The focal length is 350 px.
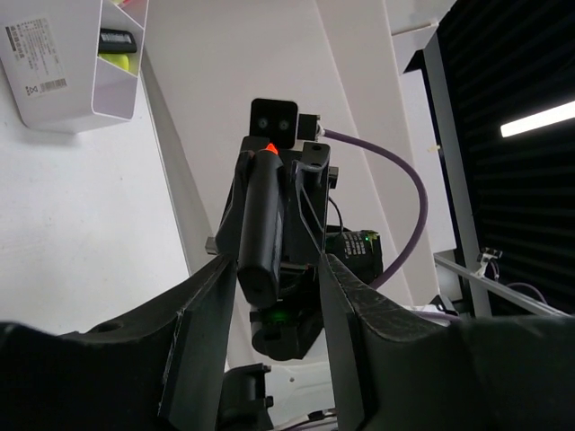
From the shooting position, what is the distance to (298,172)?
20.7 cm

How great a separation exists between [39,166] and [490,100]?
3.998 m

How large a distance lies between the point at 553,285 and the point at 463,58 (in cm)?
245.7

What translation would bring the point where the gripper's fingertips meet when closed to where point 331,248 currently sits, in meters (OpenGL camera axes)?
(0.042, -0.008, -0.158)

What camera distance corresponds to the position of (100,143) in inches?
18.75

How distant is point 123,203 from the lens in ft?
1.655

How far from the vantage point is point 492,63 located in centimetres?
330.0

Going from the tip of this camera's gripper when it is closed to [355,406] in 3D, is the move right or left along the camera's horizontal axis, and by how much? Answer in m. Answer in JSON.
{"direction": "right", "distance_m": 0.020}

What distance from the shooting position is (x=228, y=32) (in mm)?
757

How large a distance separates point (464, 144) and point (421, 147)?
2363 millimetres

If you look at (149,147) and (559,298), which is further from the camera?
(559,298)

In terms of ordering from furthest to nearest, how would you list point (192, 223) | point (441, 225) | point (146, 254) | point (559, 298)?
point (559, 298) → point (441, 225) → point (192, 223) → point (146, 254)

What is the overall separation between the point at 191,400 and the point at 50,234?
13.33 inches

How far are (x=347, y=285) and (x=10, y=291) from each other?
0.309 meters

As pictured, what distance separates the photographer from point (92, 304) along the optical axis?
15.13 inches

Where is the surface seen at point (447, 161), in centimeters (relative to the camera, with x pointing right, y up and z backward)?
(180.6, 68.0, -400.3)

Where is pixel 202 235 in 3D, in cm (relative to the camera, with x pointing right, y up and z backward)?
(-19.5, -3.4, -78.5)

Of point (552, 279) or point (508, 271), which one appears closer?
point (552, 279)

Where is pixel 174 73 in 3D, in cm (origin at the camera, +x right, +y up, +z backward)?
(-24.9, 31.8, -75.4)

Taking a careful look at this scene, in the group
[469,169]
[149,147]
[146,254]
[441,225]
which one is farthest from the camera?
[469,169]

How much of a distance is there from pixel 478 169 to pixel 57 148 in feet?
14.133

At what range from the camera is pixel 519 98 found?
309.3cm

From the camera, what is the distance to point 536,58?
9.302 ft

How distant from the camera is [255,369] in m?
0.487

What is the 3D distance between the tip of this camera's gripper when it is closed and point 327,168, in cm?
13.3

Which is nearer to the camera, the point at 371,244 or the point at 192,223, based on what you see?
the point at 371,244

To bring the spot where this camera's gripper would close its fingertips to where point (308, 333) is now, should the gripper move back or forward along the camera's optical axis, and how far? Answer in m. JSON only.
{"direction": "forward", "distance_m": 0.194}
